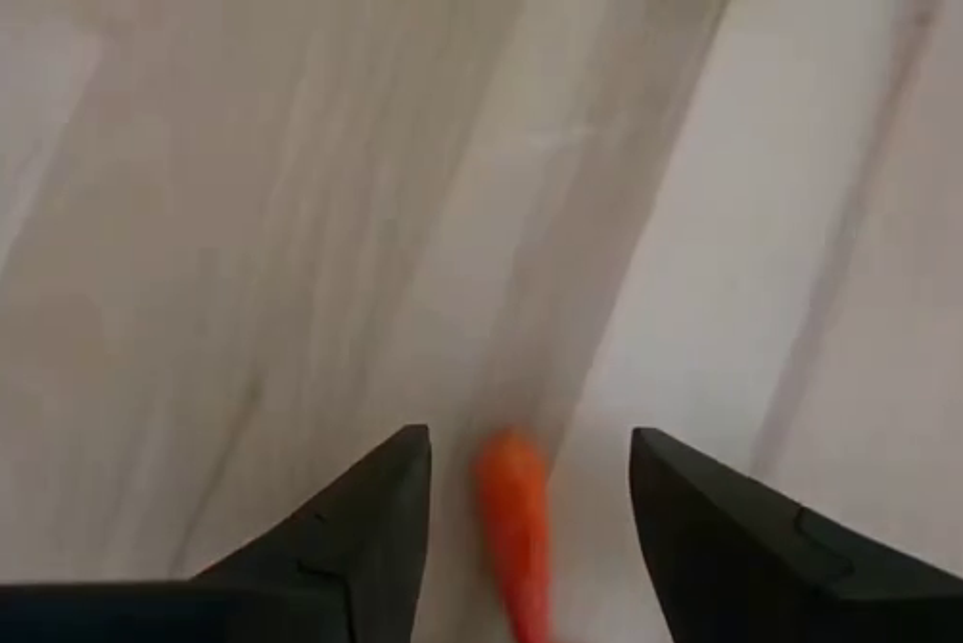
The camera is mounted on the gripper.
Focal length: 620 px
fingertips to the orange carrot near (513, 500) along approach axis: 1.6 cm
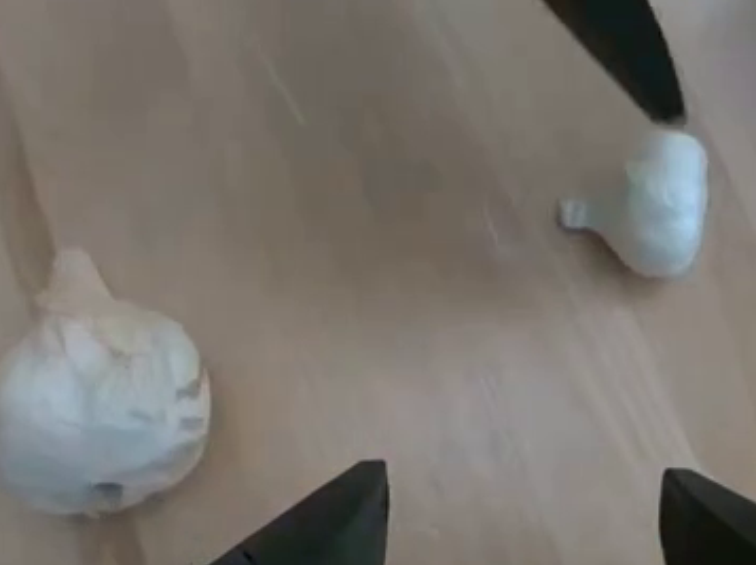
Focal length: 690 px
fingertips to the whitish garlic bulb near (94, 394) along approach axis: 2.2 cm
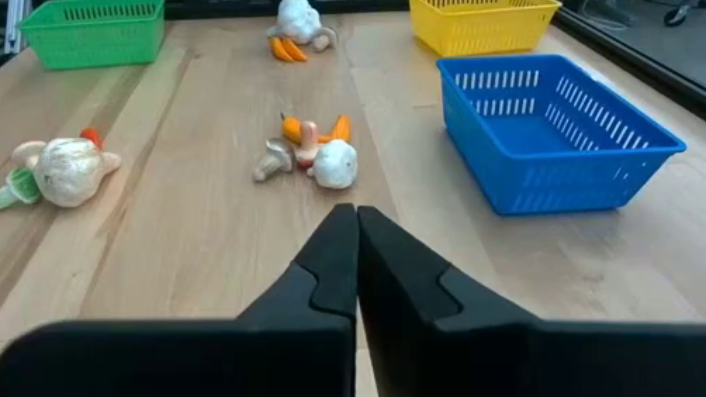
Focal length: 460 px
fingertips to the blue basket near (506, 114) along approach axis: 29.6 cm
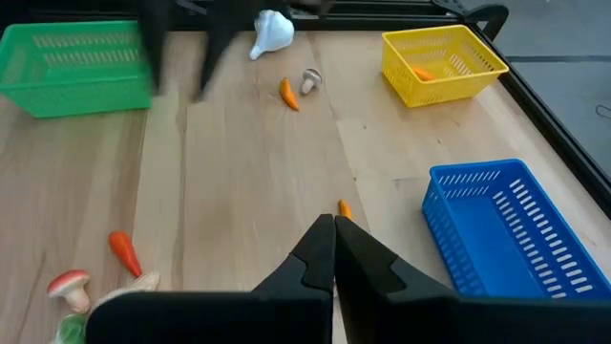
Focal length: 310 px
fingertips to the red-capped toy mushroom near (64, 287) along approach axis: 9.7 cm
